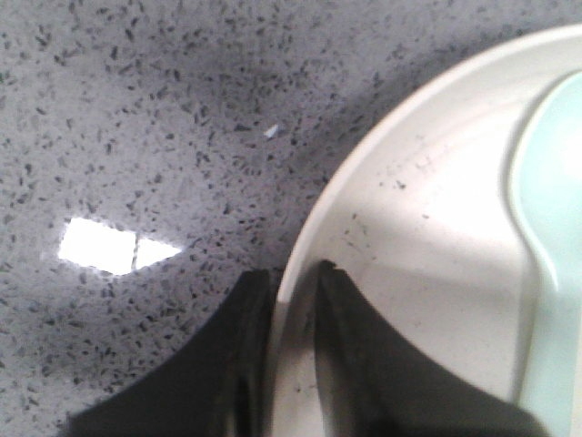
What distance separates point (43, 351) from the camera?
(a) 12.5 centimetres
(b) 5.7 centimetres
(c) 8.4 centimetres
a

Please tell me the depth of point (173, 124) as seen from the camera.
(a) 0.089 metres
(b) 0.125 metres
b

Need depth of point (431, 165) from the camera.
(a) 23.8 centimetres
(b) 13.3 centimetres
b

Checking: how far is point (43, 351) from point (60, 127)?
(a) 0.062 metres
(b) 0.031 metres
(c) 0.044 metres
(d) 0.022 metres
a

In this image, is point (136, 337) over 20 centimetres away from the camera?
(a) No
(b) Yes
a

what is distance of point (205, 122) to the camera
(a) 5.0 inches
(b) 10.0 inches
a

